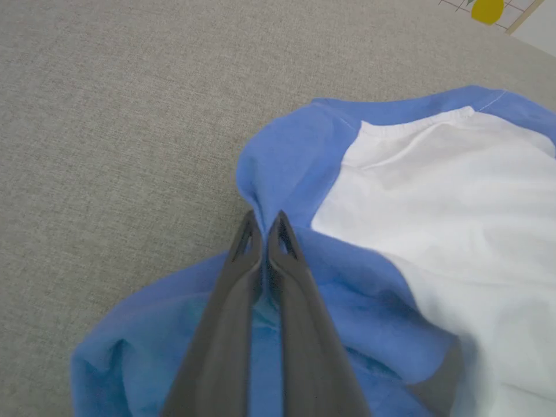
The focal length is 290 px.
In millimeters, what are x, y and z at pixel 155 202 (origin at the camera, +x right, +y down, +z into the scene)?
(-63, -3, 143)

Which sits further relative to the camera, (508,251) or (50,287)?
(508,251)

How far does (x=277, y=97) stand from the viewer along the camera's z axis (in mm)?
182

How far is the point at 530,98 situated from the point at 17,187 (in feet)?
1.244

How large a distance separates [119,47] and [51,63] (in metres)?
0.043

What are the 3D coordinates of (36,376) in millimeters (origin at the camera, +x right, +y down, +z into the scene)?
(-104, 73, 114)

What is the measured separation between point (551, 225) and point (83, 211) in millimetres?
263

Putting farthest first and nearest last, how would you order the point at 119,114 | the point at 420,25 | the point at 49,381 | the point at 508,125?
the point at 420,25
the point at 508,125
the point at 119,114
the point at 49,381

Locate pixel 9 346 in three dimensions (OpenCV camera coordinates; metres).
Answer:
(-0.118, 0.061, 0.114)

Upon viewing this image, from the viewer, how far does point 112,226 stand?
0.136 m

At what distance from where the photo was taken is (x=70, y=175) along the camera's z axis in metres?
0.140

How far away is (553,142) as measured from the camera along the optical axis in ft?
0.665

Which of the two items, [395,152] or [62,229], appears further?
[395,152]

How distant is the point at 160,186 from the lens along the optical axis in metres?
0.147

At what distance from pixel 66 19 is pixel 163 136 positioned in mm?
128

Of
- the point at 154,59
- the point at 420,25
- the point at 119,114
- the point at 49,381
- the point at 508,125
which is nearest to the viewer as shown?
the point at 49,381

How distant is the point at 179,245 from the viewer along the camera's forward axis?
0.457ft

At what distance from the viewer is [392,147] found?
0.182 meters

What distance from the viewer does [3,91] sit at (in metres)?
0.151

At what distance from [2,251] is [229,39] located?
187 mm

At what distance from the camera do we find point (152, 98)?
0.165 metres

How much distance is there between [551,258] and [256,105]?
19.3 centimetres

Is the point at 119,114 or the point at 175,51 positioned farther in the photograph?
the point at 175,51
